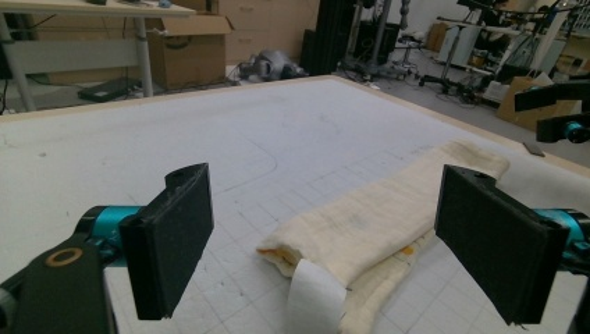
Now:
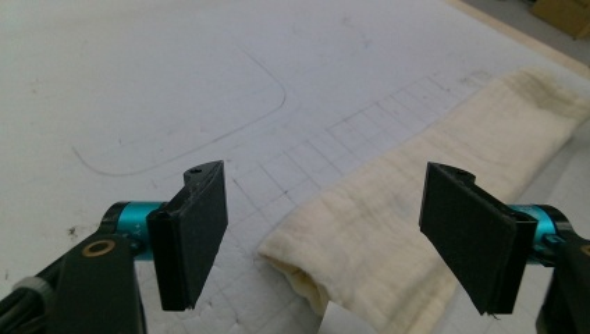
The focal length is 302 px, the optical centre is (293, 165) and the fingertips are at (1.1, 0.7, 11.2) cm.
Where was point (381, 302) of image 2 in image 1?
[342, 272]
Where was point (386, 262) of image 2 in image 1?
[347, 252]
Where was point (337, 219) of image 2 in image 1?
[311, 226]
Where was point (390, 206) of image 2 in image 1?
[351, 221]
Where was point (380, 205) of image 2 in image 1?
[343, 220]
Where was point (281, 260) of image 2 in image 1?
[272, 248]
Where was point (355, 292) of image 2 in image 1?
[323, 266]
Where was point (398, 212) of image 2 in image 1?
[357, 225]
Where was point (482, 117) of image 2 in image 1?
[422, 170]
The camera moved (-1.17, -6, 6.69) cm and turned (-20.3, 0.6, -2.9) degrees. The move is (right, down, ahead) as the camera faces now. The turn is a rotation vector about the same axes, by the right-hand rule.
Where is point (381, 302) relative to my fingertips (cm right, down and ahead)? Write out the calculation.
Same point in image 1: (342, 272)
Lens distortion: small
Without the rotation = (342, 272) rotated by (20.3, -0.6, 2.9) degrees = (333, 163)
Parallax in y = 163 - 302 = -139 px
Pixels from centre = 163 - 165 = -2 px
Depth = (focal length * move down - pixels from centre * move ahead) / parallax = (302 * (-6) - (-2) * 6.69) / (-139) = (-1812 - (-13.38)) / (-139) = -1798.62 / (-139) = 12.9 cm
Right of the camera = (x - centre x) * depth / focal length = (381 - 293) * 12.9 / 302 = 3.8 cm
Down from the camera = (y - centre y) * depth / focal length = (302 - 165) * 12.9 / 302 = 5.9 cm
From the fingertips = (right, down, depth) - fingertips = (3.8, 5.9, 12.9) - (1.1, 0.7, 11.2) = (2.7, 5.2, 1.7) cm
Between the fingers? no
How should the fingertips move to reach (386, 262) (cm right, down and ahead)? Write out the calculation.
Same point in image 1: (347, 252)
Lens distortion: small
Without the rotation = (347, 252) rotated by (20.3, -0.6, 2.9) degrees = (340, 145)
Parallax in y = 145 - 262 = -117 px
Pixels from centre = 145 - 165 = -20 px
Depth = (focal length * move down - pixels from centre * move ahead) / parallax = (302 * (-6) - (-20) * 6.69) / (-117) = (-1812 - (-133.8)) / (-117) = -1678.2 / (-117) = 14.3 cm
Right of the camera = (x - centre x) * depth / focal length = (386 - 293) * 14.3 / 302 = 4.4 cm
Down from the camera = (y - centre y) * depth / focal length = (262 - 165) * 14.3 / 302 = 4.6 cm
From the fingertips = (right, down, depth) - fingertips = (4.4, 4.6, 14.3) - (1.1, 0.7, 11.2) = (3.3, 3.9, 3.1) cm
Between the fingers? no
